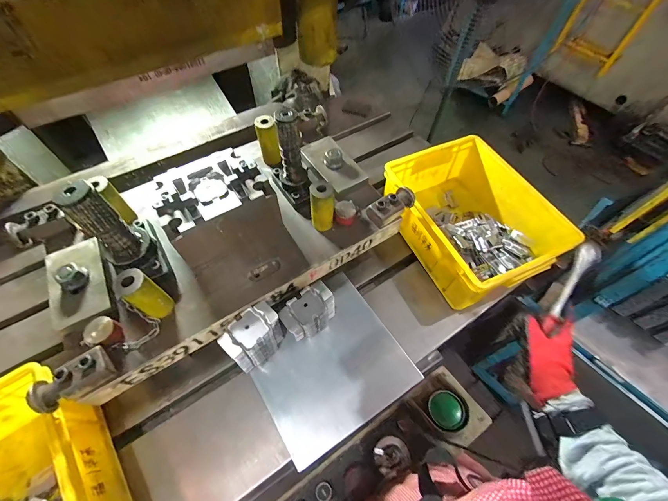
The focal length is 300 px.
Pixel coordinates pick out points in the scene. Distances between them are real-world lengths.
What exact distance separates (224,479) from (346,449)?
0.25 m

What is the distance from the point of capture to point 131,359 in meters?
0.44

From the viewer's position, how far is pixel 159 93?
3.586 feet

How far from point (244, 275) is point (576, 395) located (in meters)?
0.52

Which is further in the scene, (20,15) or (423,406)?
(423,406)

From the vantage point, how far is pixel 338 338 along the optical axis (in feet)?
1.93

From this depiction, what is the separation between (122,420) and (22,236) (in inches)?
14.51

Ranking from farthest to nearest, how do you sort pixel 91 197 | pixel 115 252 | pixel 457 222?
pixel 457 222, pixel 115 252, pixel 91 197

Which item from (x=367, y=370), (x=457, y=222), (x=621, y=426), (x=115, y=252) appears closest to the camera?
(x=115, y=252)

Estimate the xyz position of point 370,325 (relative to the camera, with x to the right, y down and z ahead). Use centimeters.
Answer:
(7.3, 15.0, 59.7)

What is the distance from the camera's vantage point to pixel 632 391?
2.705ft

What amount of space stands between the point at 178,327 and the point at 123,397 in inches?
8.04

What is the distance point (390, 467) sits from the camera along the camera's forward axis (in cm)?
58.3

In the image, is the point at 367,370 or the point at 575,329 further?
the point at 575,329

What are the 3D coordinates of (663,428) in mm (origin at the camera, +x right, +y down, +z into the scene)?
(872, 472, 795)

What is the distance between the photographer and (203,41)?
262mm

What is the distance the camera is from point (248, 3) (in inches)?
9.96

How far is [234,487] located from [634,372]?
1061mm

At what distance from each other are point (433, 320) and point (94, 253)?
0.64 meters

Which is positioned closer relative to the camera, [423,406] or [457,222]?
[423,406]

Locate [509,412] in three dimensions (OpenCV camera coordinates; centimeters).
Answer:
(78.9, 72.7, 134.9)

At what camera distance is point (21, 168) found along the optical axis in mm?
686

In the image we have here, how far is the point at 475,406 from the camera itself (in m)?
0.64
